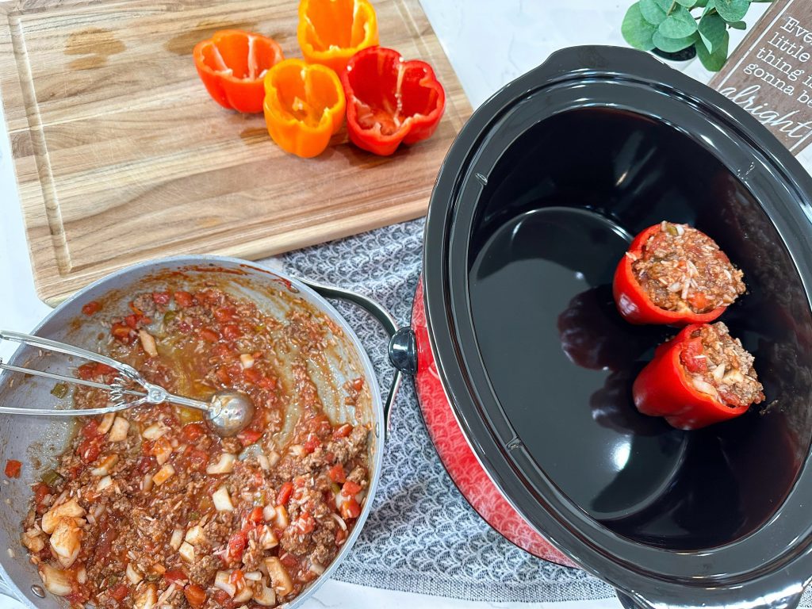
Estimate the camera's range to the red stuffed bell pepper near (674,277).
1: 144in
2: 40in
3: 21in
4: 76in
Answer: 3
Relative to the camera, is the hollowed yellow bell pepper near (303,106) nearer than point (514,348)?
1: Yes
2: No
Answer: 2
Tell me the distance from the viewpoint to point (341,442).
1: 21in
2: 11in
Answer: 1
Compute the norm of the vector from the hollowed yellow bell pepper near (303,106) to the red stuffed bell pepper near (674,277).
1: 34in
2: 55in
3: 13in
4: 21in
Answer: 3
